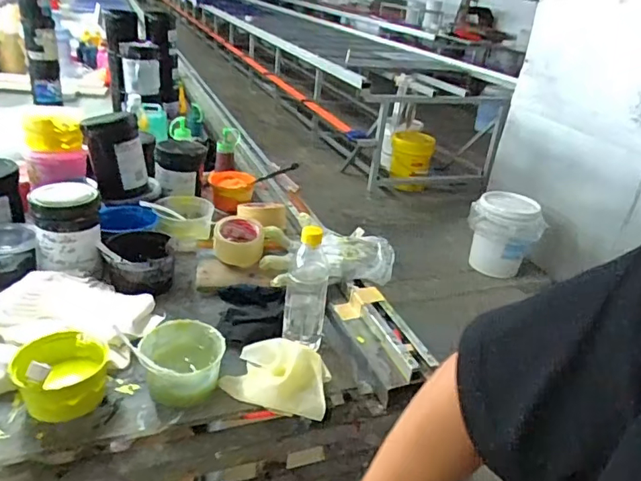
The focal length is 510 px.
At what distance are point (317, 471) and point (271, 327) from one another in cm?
23.8

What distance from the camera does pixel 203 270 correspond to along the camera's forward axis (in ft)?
3.266

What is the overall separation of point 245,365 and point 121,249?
1.303 feet

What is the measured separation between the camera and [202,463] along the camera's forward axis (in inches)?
28.44

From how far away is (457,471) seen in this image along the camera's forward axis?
1.510 ft

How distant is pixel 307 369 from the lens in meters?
0.767

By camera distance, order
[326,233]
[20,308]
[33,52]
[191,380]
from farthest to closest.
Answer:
[33,52]
[326,233]
[20,308]
[191,380]

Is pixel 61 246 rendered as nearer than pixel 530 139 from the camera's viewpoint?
Yes

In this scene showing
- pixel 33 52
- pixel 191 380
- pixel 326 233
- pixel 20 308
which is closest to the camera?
pixel 191 380

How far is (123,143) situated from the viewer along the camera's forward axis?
111.3 centimetres

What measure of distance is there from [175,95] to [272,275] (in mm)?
1221

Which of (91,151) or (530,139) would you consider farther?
(530,139)

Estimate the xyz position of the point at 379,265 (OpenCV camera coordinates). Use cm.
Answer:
(11.6, 4.8, 101.2)

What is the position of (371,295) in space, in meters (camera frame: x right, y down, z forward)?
(0.096, 0.104, 0.960)

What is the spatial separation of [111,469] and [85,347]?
174 mm

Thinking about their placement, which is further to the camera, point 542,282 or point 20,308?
point 542,282

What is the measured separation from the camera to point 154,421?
0.686 meters

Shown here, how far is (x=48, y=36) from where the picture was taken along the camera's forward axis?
7.214ft

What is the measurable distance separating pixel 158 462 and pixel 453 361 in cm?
47.8

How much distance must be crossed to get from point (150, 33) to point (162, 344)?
5.241ft

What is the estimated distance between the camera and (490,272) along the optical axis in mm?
2695

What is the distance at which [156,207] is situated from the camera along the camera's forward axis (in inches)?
44.86

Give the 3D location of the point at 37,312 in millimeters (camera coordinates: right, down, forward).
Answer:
(-462, 117, 836)
